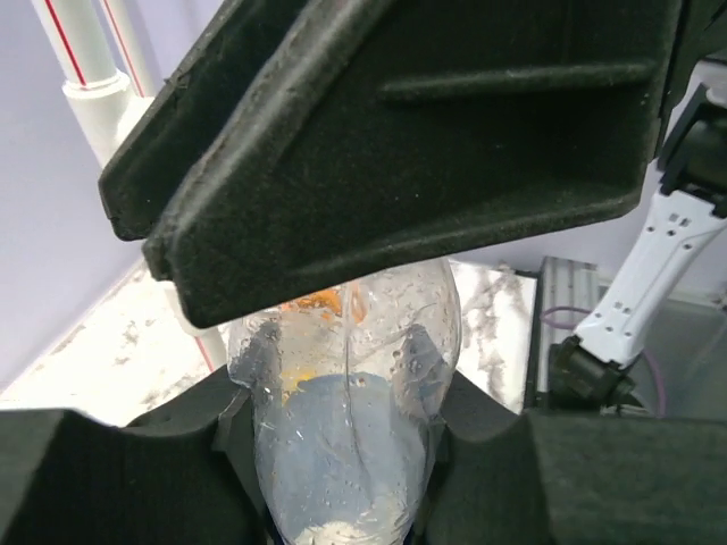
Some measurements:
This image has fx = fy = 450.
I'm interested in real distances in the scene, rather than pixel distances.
Euclidean the point at <487, 108>–the point at <516, 224>: 0.020 m
Euclidean the point at <531, 35>–the point at <191, 455>: 0.077 m
Euclidean the point at <611, 511>–the point at <386, 229>: 0.042 m
viewer distance to the point at <531, 35>: 0.065 m
the point at <191, 455> z distance from camera: 0.060 m
the point at <232, 427> camera distance: 0.075 m
the point at <611, 511> depth: 0.032 m
